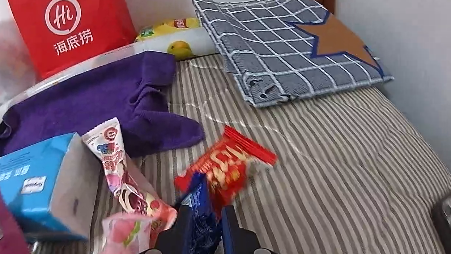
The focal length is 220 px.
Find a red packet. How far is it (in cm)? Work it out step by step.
Pixel: (228, 167)
Edge pixels: (205, 152), (242, 189)
Apparent size = √((242 - 205)² + (189 - 152)²) = 52 px
Physical size ≈ 4.2 cm
Depth = focal length · physical size / apparent size = 220 · 4.2 / 52 = 17.8 cm
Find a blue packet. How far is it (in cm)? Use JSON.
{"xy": [200, 229], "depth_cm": 13.1}
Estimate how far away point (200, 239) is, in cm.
12.9
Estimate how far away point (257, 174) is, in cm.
18.8
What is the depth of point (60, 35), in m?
0.326
